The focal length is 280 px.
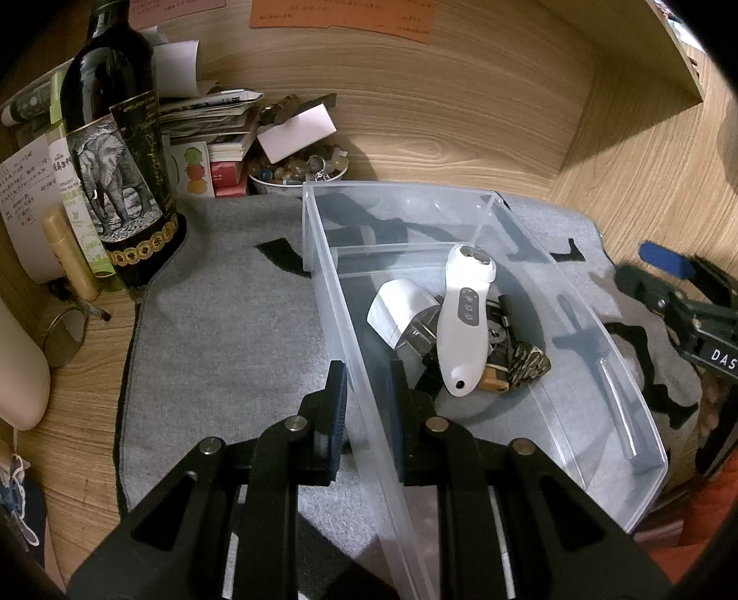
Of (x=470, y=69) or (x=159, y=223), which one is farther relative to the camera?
(x=470, y=69)

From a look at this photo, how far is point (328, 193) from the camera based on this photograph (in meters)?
0.177

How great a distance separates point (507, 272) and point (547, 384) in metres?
0.098

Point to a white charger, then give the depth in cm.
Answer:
(401, 310), 16.3 cm

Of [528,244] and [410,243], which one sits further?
[410,243]

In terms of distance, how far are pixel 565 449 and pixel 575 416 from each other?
32mm

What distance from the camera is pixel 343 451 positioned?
13.8 centimetres

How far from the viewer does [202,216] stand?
21.0cm

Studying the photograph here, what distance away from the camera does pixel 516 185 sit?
0.423m

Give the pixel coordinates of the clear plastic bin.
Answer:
(613,384)

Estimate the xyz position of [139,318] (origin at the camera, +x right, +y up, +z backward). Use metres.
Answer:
(-0.160, -0.014, -0.150)

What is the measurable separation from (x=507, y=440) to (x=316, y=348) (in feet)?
0.465

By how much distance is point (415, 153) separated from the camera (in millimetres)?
349

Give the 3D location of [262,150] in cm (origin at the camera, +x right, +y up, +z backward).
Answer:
(-10.7, 15.0, -24.4)

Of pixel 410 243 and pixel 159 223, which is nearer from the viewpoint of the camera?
pixel 159 223

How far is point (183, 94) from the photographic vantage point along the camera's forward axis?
14.9cm

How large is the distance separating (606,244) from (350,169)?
425 millimetres

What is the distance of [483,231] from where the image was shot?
0.768 ft

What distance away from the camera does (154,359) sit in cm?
14.8
